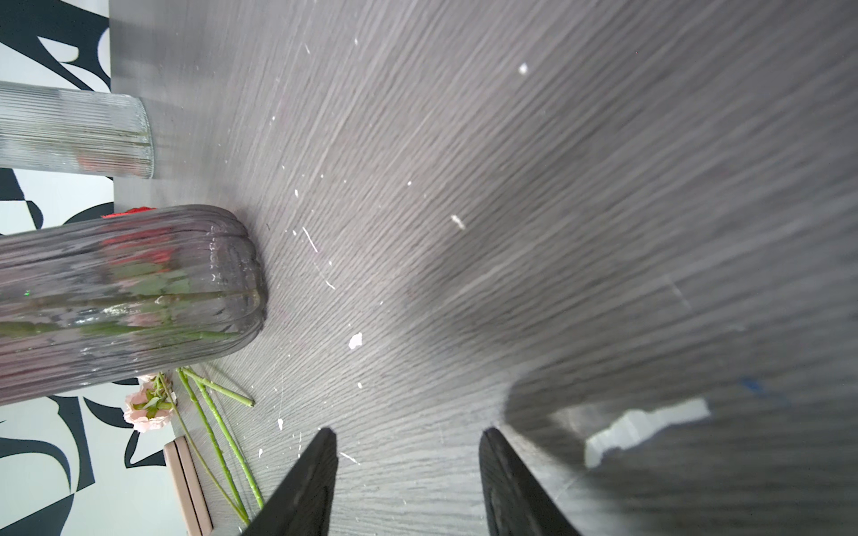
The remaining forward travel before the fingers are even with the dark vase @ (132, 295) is 7.8 cm.
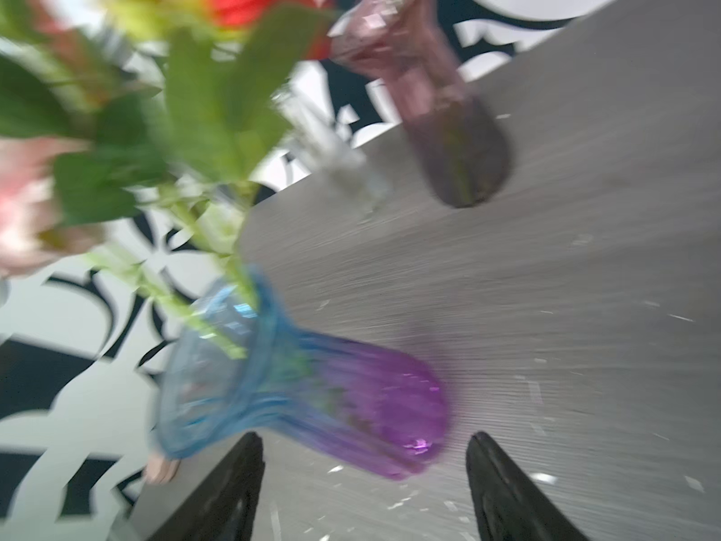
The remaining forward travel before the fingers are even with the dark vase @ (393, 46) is 24.4 cm.
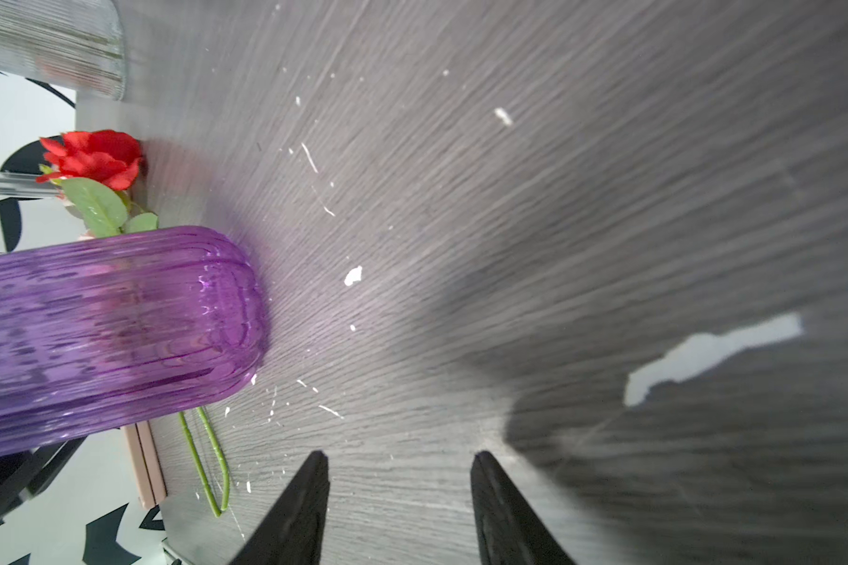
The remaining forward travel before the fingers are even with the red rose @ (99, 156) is 24.3 cm.
